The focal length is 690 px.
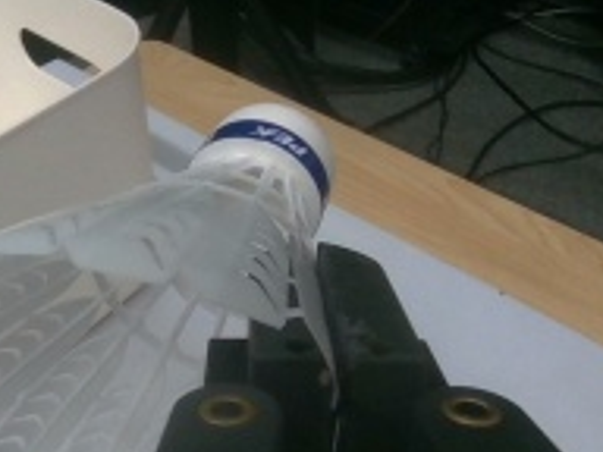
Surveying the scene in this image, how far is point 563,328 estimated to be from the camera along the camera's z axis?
0.373m

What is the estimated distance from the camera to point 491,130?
61.62 inches

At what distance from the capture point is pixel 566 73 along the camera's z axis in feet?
5.666

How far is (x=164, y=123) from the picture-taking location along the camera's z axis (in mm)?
498

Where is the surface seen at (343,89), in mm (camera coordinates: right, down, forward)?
(96, -323, 1663)

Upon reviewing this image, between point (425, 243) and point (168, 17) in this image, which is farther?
point (168, 17)

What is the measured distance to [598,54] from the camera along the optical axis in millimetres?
1788

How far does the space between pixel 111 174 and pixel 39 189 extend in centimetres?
4.0

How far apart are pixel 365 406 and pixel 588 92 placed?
1754mm

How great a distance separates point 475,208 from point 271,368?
1.347 ft

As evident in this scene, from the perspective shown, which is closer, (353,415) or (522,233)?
(353,415)

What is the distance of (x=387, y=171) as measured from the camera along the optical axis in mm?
498

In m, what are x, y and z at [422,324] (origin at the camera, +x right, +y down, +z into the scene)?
(0.064, 0.053, 0.371)

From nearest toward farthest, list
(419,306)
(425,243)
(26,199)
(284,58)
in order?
(26,199)
(419,306)
(425,243)
(284,58)

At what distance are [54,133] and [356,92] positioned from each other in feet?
4.757

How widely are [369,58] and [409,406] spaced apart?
173.1cm

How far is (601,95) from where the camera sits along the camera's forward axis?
65.48 inches

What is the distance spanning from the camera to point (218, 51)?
5.313 ft

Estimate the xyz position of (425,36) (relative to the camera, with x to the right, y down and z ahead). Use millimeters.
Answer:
(281, -436, 1633)

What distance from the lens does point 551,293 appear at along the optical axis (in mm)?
419

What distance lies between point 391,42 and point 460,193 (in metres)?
1.313

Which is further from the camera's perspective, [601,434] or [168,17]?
[168,17]

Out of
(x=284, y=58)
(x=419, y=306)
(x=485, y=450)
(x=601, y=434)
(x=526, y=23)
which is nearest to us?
(x=485, y=450)
